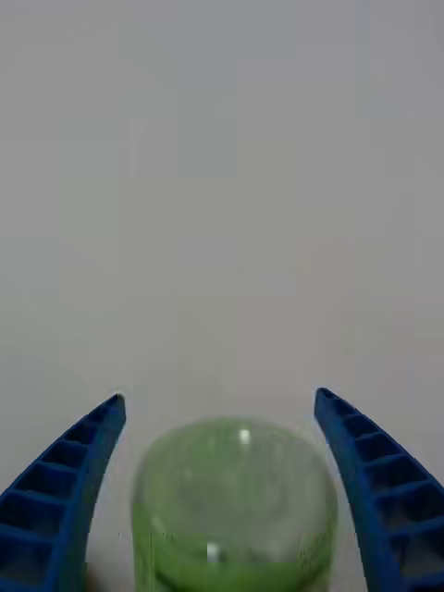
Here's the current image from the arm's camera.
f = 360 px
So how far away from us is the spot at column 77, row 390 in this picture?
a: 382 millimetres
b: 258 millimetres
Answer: b
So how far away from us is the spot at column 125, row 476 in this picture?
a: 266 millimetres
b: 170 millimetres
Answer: a
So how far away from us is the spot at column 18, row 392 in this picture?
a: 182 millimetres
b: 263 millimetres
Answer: b
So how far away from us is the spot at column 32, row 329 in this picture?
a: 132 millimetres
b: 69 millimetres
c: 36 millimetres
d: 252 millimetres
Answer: d
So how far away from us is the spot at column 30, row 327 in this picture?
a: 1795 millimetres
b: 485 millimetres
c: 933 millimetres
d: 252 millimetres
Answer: d
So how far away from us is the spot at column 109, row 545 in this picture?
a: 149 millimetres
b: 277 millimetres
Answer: b
